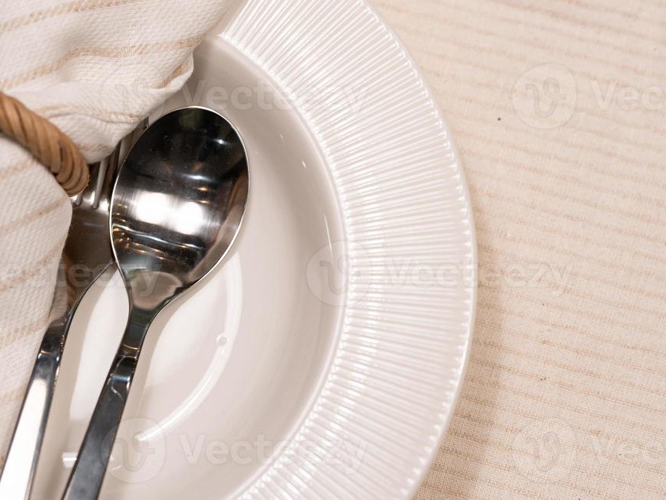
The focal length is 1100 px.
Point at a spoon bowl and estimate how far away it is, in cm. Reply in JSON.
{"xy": [177, 206], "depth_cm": 36.8}
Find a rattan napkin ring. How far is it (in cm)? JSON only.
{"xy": [5, 124], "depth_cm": 31.7}
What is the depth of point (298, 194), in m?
0.366
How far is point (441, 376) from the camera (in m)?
0.338
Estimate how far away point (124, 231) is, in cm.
36.4
